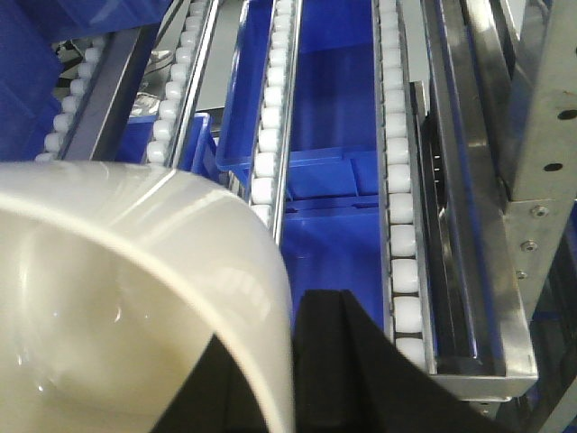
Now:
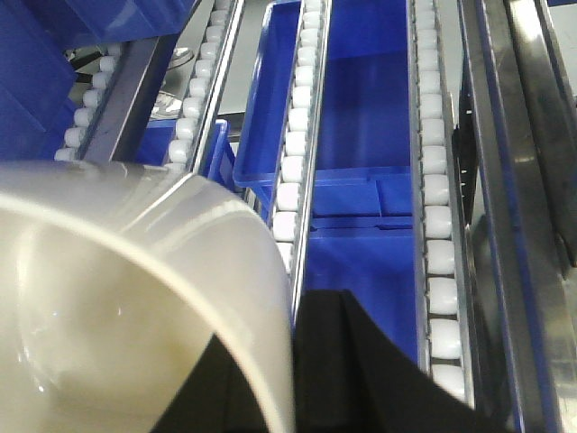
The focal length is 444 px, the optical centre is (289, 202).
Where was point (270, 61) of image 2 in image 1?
[249, 54]
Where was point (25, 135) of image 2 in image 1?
[16, 121]
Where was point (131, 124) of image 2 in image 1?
[117, 108]
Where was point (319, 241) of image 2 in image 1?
[300, 222]
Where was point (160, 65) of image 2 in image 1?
[143, 51]
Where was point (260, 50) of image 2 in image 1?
[238, 45]
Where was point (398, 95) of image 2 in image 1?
[370, 83]
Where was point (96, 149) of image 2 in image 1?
[82, 133]
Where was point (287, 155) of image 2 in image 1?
[263, 128]
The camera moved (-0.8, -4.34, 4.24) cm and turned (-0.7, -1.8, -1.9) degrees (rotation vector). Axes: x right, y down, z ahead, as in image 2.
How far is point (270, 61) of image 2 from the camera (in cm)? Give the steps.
In image 1: (249, 54)
Lens distortion: small
Corrected for the turn = (249, 54) rotated by (0.7, 1.8, 1.9) degrees = (268, 47)
Shift in y = 47 − 61 = -14 px
Pixels from centre = 47 − 202 = -155 px
Depth = (focal length × move down − pixels from centre × move ahead) / shift = (444 × (-4.34) − (-155) × 4.24) / (-14) = (-1926.96 − (-657.2)) / (-14) = -1269.76 / (-14) = 90.7 cm
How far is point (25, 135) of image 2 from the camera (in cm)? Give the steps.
In image 1: (16, 121)
Lens distortion: small
Corrected for the turn = (16, 121) rotated by (0.7, 1.8, 1.9) degrees = (37, 108)
Shift in y = 108 − 135 = -27 px
Pixels from centre = 108 − 202 = -94 px
Depth = (focal length × move down − pixels from centre × move ahead) / shift = (444 × (-4.34) − (-94) × 4.24) / (-27) = (-1926.96 − (-398.56)) / (-27) = -1528.4 / (-27) = 56.6 cm
